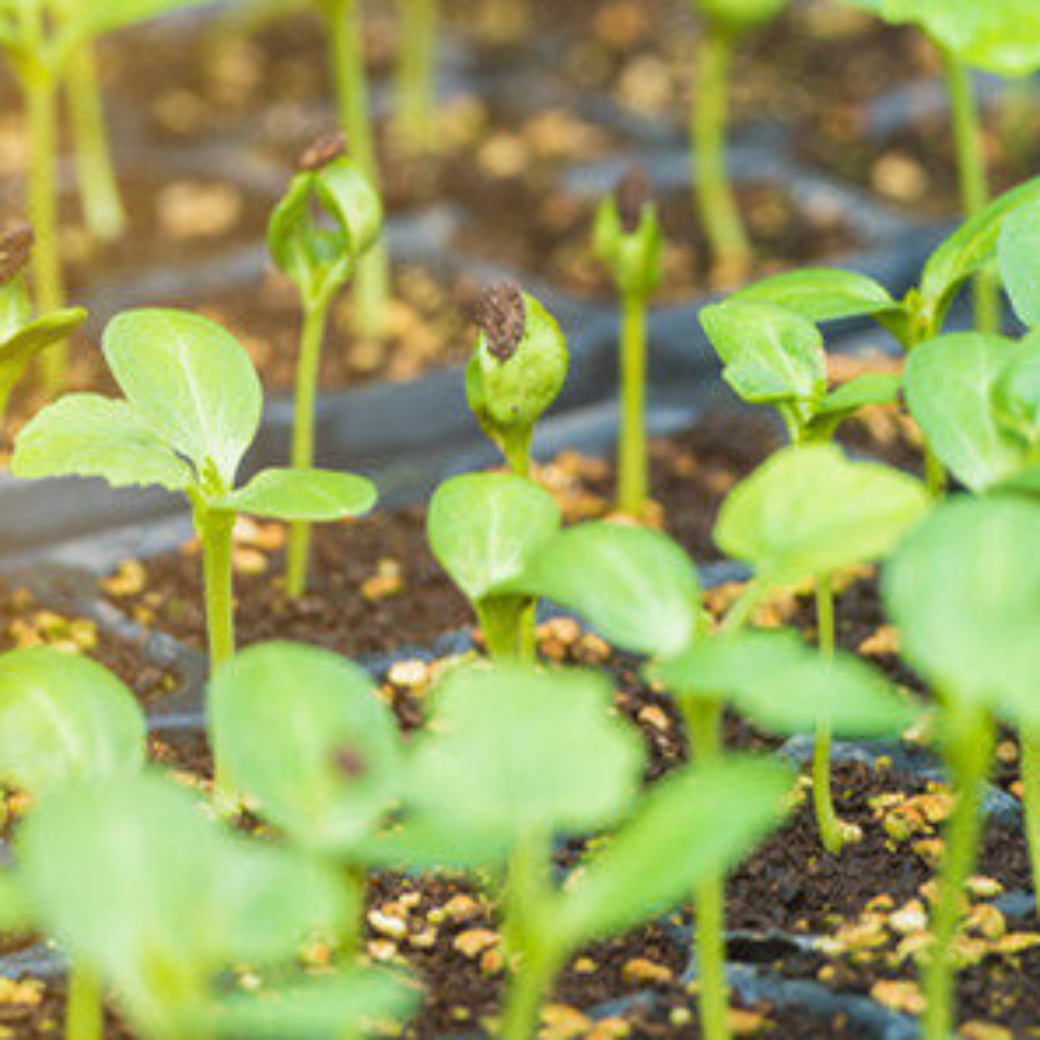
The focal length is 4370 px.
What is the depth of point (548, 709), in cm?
41.0
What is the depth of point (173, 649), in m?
0.582
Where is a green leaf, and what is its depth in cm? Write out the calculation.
Location: (789, 684)
Edges: (660, 663), (915, 712)
Size in the image = √((915 - 660)² + (712 - 663)²) = 260 px
Actual size ≈ 2.5 cm
Depth = focal length · actual size / size in the image = 4370 · 2.5 / 260 = 42.0 cm
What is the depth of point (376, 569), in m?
0.610
